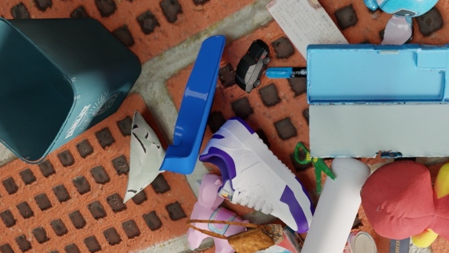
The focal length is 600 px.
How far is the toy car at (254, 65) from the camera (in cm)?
101.7
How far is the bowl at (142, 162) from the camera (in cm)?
110.7
